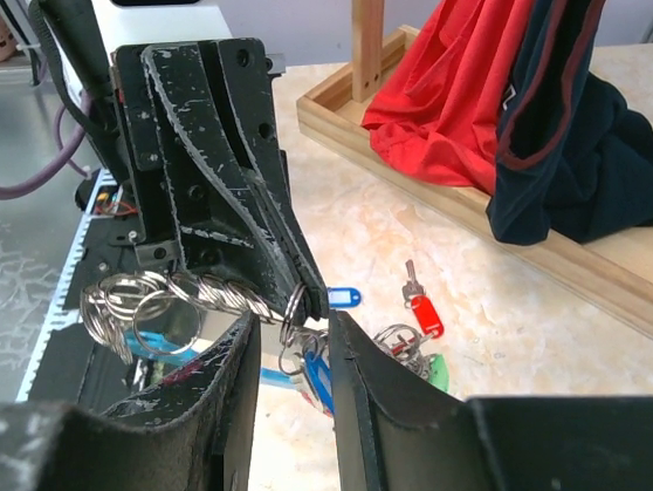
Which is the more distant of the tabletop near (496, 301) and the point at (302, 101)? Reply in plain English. The farther one is the point at (302, 101).
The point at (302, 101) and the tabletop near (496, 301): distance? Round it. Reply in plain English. About 14 in.
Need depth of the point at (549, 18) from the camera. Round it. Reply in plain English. It's roughly 12 in from the lens.
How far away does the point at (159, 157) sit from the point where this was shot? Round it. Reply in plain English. 8 in, roughly.
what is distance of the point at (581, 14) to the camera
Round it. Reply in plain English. It's about 12 in away.
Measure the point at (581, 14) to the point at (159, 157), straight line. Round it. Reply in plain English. Just about 11 in.
